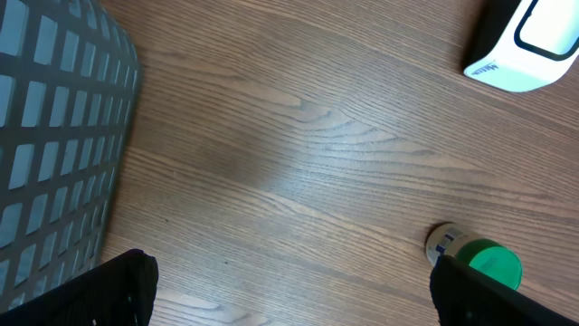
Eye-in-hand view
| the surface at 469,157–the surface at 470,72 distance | 10.8cm |
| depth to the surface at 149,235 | 36.3cm |
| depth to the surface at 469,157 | 38.7cm |
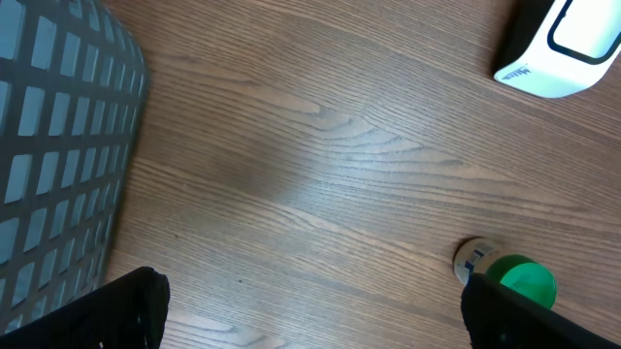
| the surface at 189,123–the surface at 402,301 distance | 33.4cm |
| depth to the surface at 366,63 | 36.0cm |
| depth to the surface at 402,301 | 39.7cm |
